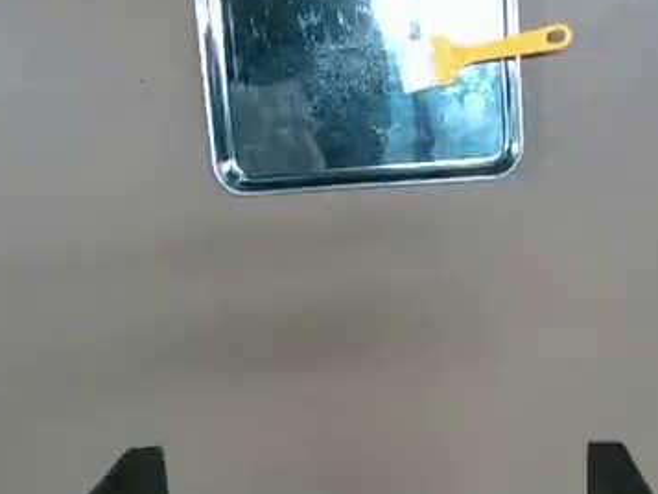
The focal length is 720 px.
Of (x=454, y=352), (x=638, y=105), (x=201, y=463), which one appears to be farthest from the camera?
(x=201, y=463)

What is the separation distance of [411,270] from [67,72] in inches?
13.63

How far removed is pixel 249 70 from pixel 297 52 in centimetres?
4.4

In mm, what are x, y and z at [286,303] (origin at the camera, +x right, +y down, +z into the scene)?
(-36, 50, 661)

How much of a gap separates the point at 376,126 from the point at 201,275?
0.682 feet

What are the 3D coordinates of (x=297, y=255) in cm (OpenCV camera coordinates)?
(-2.6, 0.7, 64.9)

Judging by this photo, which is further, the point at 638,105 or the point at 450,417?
the point at 450,417

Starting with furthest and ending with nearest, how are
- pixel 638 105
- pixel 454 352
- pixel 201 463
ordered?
pixel 201 463 > pixel 454 352 > pixel 638 105

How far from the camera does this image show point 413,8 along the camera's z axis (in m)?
0.587

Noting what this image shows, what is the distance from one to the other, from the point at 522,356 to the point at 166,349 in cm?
32.6

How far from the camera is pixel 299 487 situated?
2.291ft

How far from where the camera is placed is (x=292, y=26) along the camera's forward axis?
23.87 inches

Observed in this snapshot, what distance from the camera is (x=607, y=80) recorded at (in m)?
0.579

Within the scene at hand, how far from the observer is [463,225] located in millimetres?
623

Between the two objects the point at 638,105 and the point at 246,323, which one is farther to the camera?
the point at 246,323

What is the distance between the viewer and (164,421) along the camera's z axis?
2.303 ft

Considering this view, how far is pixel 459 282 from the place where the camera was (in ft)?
2.081

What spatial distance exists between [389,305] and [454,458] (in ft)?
0.523

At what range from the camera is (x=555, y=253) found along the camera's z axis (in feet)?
2.022

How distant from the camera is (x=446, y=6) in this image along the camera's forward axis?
1.910ft

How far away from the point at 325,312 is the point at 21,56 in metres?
0.346

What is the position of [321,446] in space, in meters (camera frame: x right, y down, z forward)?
(-0.005, 0.186, 0.687)

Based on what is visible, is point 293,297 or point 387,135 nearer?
point 387,135
